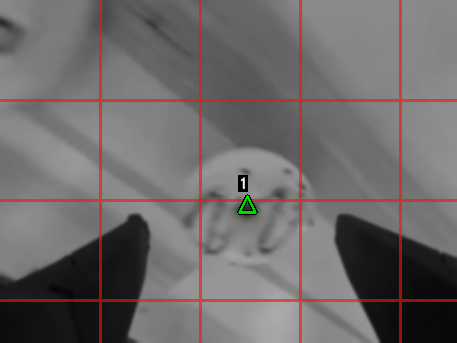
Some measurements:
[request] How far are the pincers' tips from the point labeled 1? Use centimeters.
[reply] 0.8 cm
